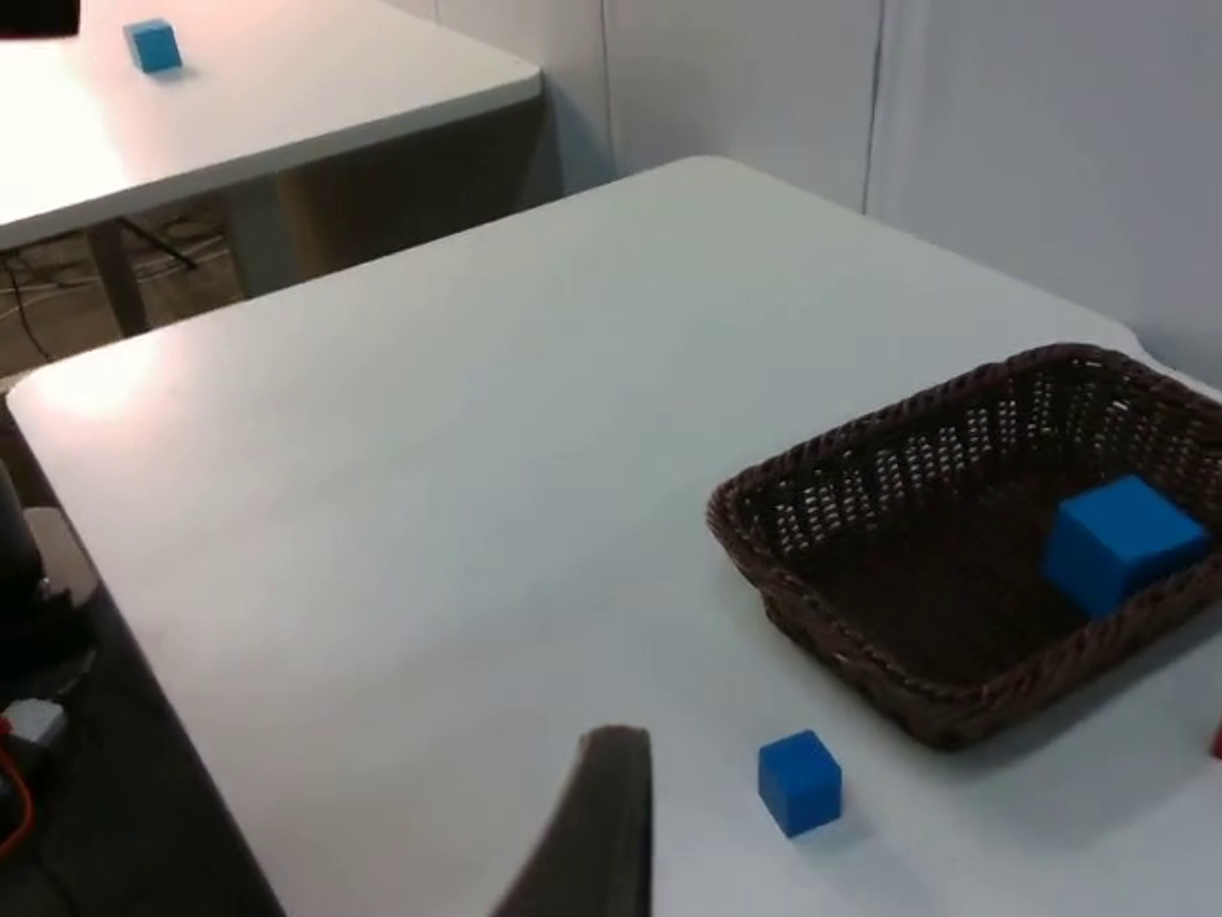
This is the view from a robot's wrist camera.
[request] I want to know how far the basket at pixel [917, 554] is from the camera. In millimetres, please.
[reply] 653 millimetres, roughly.
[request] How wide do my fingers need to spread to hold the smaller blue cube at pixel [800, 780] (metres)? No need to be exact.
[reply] About 0.04 metres across.
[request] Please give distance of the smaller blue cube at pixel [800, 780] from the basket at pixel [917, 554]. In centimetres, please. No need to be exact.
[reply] Estimated: 19 centimetres.
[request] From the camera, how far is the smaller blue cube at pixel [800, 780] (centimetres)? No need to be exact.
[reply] 51 centimetres from the camera.
